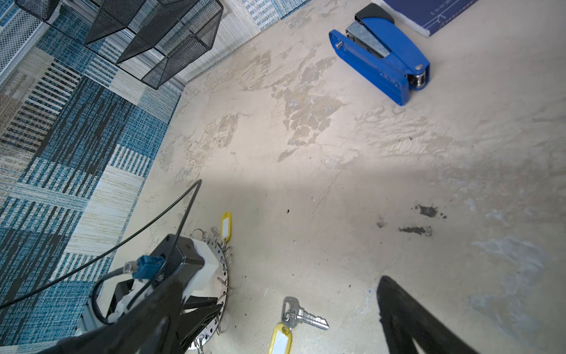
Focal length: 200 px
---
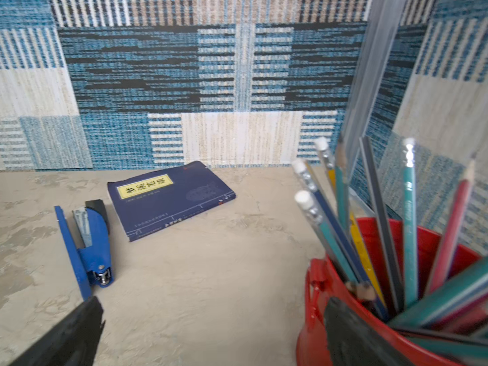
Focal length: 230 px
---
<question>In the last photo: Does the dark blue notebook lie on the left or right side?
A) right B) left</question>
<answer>B</answer>
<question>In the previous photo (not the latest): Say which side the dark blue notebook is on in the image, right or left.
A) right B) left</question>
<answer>A</answer>
